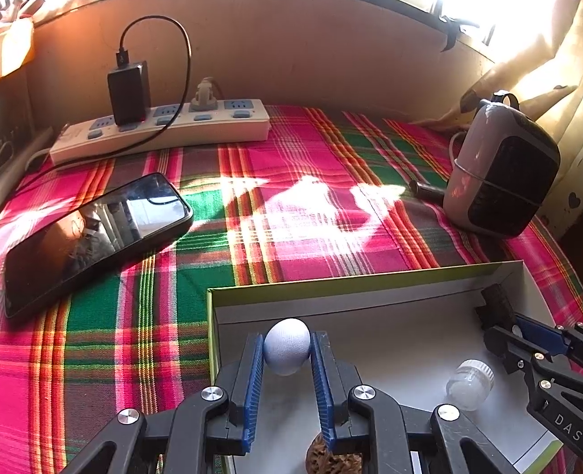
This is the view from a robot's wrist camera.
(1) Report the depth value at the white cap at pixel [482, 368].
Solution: In this image, the depth of the white cap at pixel [482, 368] is roughly 11.5cm.
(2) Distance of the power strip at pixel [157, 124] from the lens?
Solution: Relative to the camera, the power strip at pixel [157, 124] sits at a depth of 25.0cm.
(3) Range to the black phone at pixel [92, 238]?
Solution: The scene depth at the black phone at pixel [92, 238] is 15.7cm.
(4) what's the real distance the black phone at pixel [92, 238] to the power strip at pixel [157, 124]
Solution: The black phone at pixel [92, 238] and the power strip at pixel [157, 124] sit about 15.1cm from each other.
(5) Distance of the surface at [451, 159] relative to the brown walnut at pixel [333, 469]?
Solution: A straight line from the brown walnut at pixel [333, 469] to the surface at [451, 159] would be 42.4cm long.
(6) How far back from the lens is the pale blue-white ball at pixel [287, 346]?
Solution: The pale blue-white ball at pixel [287, 346] is at a depth of 10.4cm.
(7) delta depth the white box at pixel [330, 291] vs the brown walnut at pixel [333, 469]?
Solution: The depth gap between the brown walnut at pixel [333, 469] and the farther white box at pixel [330, 291] is 5.9cm.
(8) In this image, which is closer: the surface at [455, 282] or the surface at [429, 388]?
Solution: The nearer to the camera, of the surface at [455, 282] and the surface at [429, 388], is the surface at [429, 388].
